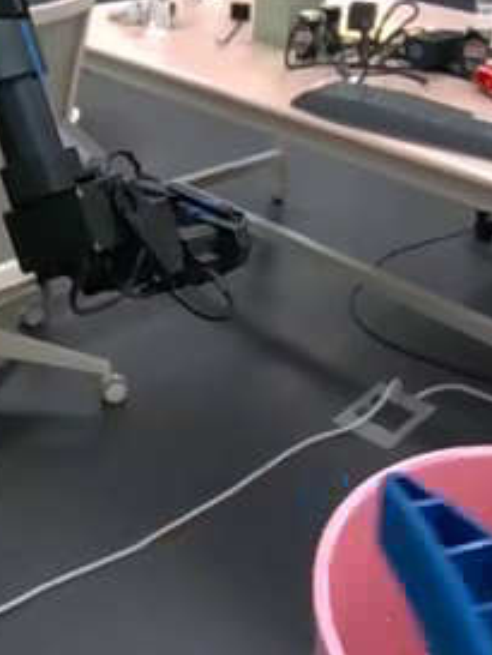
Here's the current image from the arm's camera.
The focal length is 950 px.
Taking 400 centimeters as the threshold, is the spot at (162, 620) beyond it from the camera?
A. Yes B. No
B
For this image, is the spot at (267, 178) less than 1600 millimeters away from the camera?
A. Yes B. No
B
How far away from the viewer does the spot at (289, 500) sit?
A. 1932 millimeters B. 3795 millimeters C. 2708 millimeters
A
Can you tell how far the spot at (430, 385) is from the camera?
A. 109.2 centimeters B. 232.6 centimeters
B
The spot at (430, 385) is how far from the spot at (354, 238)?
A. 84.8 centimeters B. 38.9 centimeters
A
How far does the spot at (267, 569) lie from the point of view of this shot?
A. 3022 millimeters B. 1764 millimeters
B
